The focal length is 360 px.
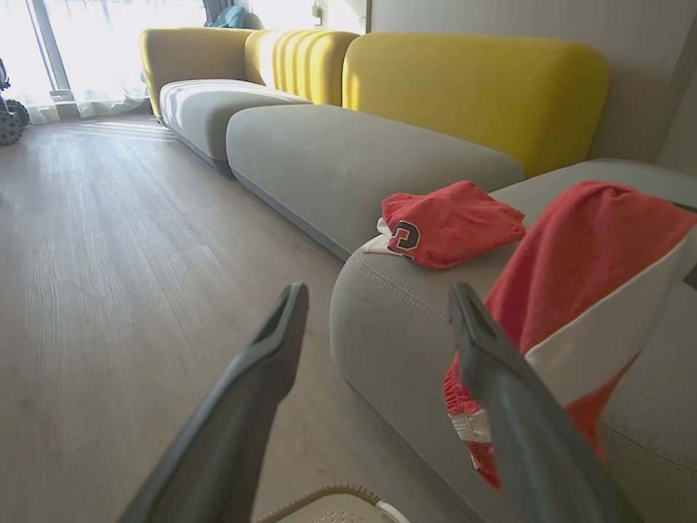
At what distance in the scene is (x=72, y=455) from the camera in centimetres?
67.0

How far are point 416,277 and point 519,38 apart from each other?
1.06 m

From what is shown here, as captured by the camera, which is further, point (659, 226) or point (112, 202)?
point (112, 202)

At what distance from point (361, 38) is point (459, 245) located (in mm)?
1567

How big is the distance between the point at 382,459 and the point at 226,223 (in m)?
1.09

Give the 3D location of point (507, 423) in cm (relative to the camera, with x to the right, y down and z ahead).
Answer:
(3.2, 3.3, 6.9)

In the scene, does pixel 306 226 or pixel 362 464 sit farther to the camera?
pixel 306 226

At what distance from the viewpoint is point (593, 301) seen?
132 millimetres

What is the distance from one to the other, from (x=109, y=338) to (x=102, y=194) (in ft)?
3.56

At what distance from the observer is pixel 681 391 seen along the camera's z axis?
1.059 feet

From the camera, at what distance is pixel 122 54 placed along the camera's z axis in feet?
10.53

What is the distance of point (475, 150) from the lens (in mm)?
1064

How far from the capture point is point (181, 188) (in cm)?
175.8

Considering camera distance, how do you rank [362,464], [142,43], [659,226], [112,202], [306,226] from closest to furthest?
1. [659,226]
2. [362,464]
3. [306,226]
4. [112,202]
5. [142,43]

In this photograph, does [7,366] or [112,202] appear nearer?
[7,366]

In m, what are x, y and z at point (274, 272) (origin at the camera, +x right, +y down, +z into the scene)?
(-0.229, 0.032, 1.146)

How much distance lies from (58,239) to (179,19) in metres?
2.93

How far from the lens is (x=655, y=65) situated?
944mm

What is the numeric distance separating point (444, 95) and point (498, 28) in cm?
40.3

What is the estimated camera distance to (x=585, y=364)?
13.5 centimetres

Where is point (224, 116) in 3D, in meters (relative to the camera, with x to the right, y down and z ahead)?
(-0.575, -0.678, 1.697)

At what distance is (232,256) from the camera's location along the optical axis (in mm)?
1234

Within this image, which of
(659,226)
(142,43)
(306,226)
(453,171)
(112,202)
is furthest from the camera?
(142,43)
